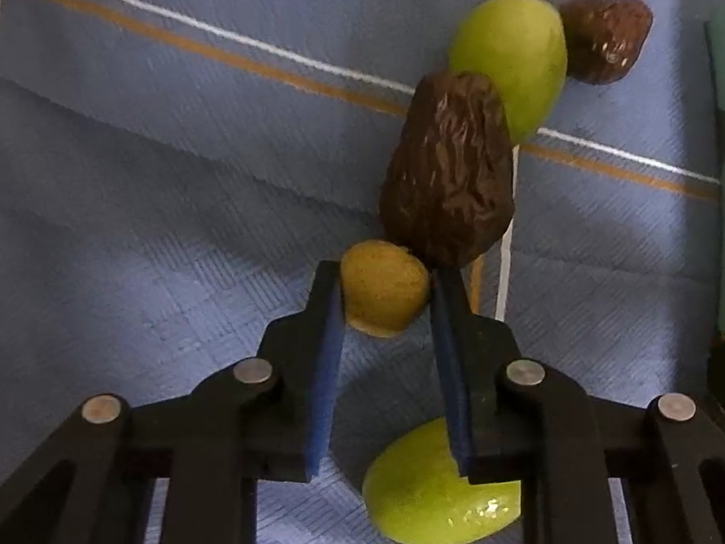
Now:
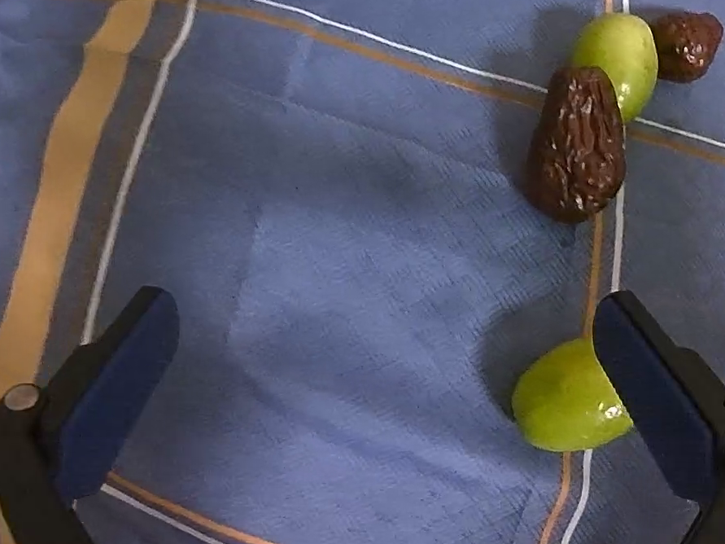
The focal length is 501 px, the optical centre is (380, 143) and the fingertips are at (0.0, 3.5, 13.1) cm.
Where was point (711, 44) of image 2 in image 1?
[637, 38]
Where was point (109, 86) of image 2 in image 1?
out of view
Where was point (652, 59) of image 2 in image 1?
[560, 57]
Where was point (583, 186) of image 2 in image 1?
[451, 232]
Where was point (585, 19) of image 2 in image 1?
[476, 0]
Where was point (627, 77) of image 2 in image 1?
[523, 84]
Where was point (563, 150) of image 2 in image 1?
[426, 188]
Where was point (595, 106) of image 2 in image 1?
[472, 131]
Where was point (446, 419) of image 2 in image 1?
[281, 500]
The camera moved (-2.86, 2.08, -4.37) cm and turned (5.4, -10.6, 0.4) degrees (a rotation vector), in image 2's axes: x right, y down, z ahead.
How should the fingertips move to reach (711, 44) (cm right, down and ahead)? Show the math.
Same point in image 1: (637, 38)
Lens distortion: too large to triangulate
Depth: about 19.3 cm
Right of the camera: about 15.4 cm
Down from the camera: about -4.6 cm
Offset = (right, down, depth) - fingertips = (15.4, -4.6, 19.3) - (0.0, 3.5, 13.1) = (15.4, -8.1, 6.2) cm
Would the fingertips close on that exact spot? no
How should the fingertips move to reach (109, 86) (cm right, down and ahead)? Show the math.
Same point in image 1: out of view, so can't triangulate
Depth: about 20.0 cm
Right of the camera: about -12.2 cm
Down from the camera: about -2.5 cm
Offset = (right, down, depth) - fingertips = (-12.2, -2.5, 20.0) - (0.0, 3.5, 13.1) = (-12.2, -6.0, 6.9) cm
Would the fingertips close on that exact spot? no
